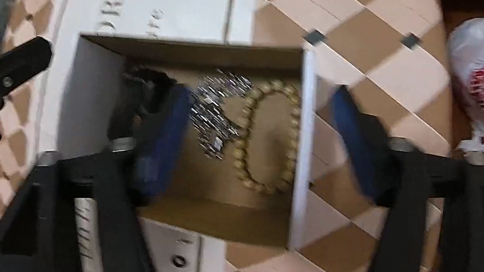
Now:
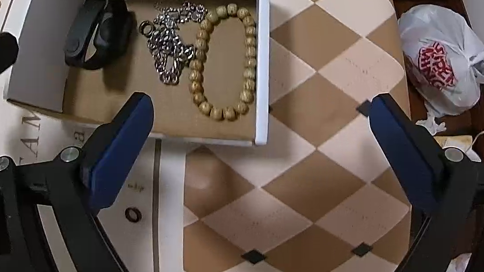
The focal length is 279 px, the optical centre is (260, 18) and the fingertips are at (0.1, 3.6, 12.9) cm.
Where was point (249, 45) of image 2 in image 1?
[294, 127]
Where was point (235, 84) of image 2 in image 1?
[278, 162]
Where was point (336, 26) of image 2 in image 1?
[386, 100]
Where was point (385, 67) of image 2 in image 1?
[429, 140]
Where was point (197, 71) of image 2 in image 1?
[241, 150]
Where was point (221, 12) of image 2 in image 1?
[265, 89]
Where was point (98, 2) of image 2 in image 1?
[139, 85]
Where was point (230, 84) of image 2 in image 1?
[273, 161]
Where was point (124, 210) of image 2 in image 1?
[171, 256]
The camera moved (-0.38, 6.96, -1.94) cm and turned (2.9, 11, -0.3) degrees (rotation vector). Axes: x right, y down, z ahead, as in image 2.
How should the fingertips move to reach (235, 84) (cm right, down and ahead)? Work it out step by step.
Match in image 1: (278, 162)
Lens distortion: too large to triangulate
Estimated depth ≈ 20.4 cm
Right of the camera ≈ -1.8 cm
Down from the camera ≈ 5.0 cm
Offset = (right, down, depth) - fingertips = (-1.8, 5.0, 20.4) - (0.1, 3.6, 12.9) = (-1.9, 1.4, 7.5) cm
If I closed now, would that point be between the fingertips? no
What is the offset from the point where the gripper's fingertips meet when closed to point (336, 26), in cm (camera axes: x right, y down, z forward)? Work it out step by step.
Match in image 1: (386, 100)
Lens distortion: too large to triangulate
Estimated depth ≈ 22.7 cm
Right of the camera ≈ 6.4 cm
Down from the camera ≈ 0.7 cm
Offset = (right, down, depth) - fingertips = (6.4, 0.7, 22.7) - (0.1, 3.6, 12.9) = (6.3, -2.9, 9.8) cm
If I closed now, would that point be between the fingertips? no
